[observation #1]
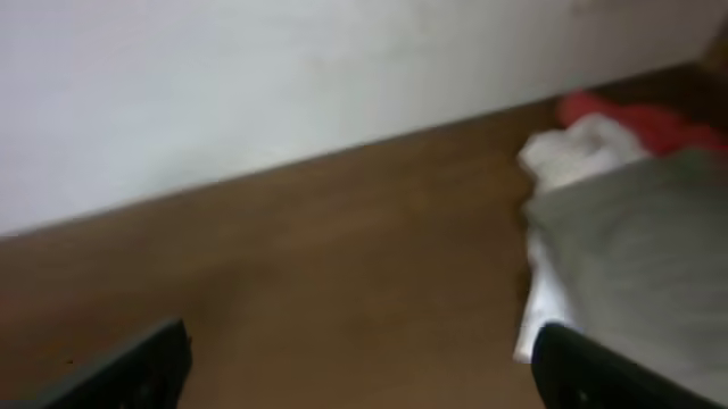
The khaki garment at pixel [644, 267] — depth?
35.6cm
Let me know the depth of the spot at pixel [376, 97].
49.5cm
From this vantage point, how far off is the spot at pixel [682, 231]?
36.4cm
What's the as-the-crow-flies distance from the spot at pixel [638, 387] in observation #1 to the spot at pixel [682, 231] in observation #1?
40.7cm
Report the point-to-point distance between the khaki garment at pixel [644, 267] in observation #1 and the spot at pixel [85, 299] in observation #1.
65.2cm
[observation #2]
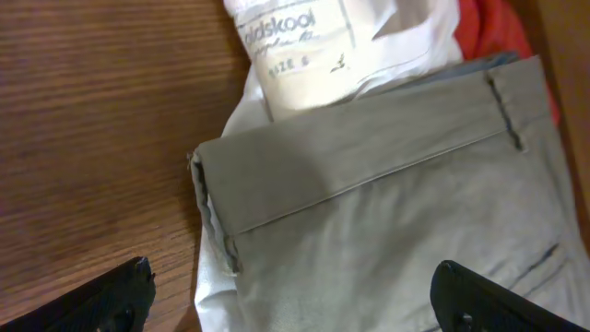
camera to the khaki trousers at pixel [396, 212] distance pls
13.4cm
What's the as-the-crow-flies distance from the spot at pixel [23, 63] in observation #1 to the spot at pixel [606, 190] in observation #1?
64.0cm
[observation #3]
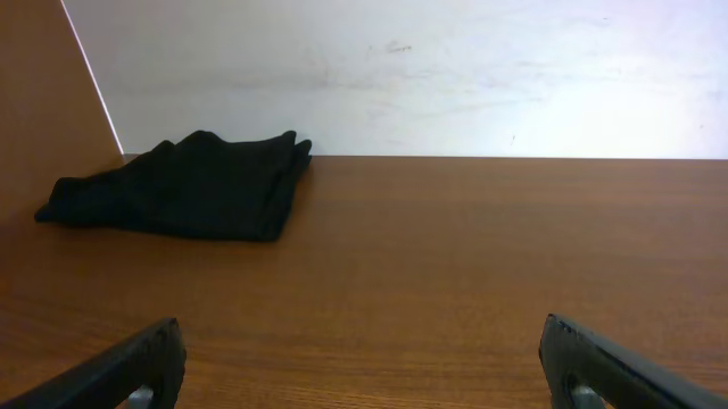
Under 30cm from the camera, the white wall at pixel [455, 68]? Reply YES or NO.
NO
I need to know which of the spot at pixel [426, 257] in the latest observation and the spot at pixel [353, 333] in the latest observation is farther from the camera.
the spot at pixel [426, 257] in the latest observation
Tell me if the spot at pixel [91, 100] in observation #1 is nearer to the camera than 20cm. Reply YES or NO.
NO
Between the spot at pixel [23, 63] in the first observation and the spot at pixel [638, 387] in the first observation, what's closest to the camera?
the spot at pixel [638, 387] in the first observation
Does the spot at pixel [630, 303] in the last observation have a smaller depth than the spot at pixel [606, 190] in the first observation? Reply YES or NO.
YES
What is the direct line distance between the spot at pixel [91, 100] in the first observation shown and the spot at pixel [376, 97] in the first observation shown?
34.0cm
